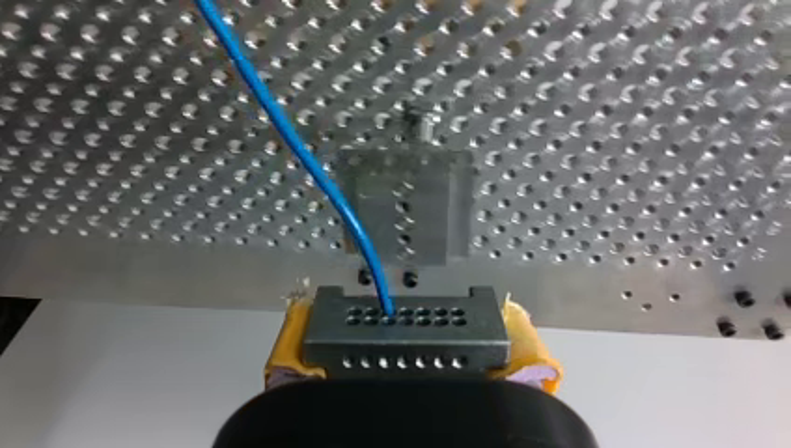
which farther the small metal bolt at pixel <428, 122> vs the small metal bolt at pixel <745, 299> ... The small metal bolt at pixel <745, 299>
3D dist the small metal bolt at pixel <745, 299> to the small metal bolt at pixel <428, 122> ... 242 millimetres
